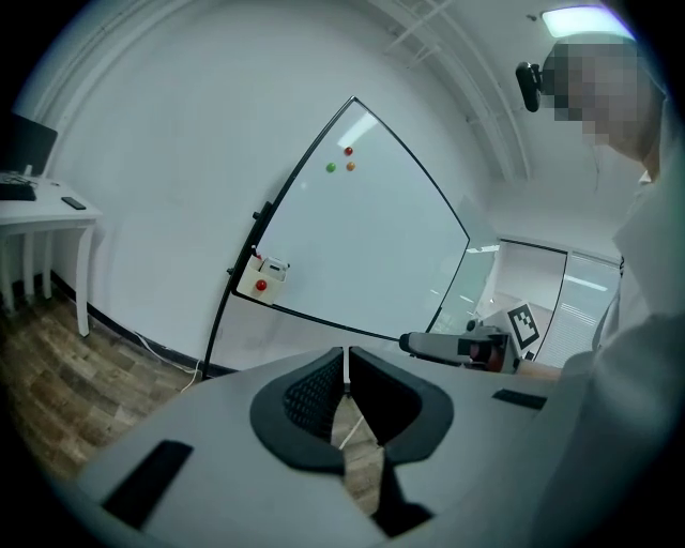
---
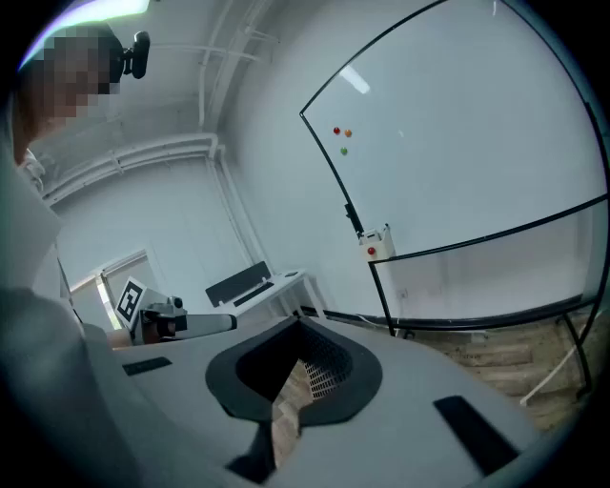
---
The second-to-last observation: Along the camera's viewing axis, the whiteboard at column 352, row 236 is 62.8 centimeters out.
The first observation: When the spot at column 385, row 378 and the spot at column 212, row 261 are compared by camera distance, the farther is the spot at column 212, row 261.
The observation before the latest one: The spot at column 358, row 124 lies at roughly 51.6 centimeters from the camera.
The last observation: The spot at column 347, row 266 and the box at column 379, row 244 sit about 77.9 centimeters from each other.
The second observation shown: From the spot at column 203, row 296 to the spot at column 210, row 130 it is 259.7 centimeters.
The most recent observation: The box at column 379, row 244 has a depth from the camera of 53.1 centimeters.
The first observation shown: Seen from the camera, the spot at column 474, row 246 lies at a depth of 156.7 centimeters.
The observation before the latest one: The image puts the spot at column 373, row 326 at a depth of 80.4 centimeters.
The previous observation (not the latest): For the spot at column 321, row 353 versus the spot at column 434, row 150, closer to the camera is the spot at column 321, row 353.
